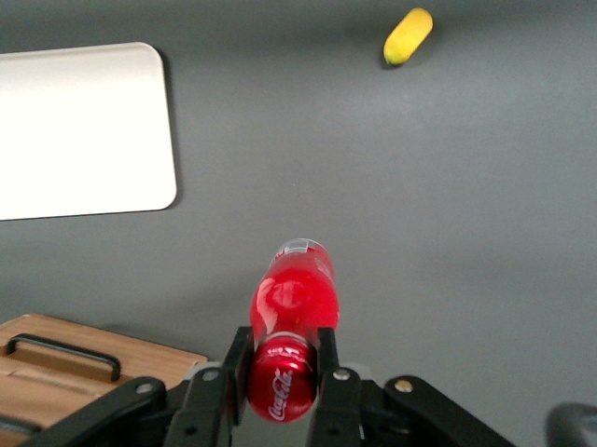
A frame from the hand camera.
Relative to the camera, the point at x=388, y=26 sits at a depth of 55.5cm.
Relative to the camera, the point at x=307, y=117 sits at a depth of 57.8cm.
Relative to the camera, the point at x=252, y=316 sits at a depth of 18.3cm.
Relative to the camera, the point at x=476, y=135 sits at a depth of 57.4cm.
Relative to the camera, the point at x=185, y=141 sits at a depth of 58.7cm.
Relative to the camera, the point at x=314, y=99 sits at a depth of 57.3cm.
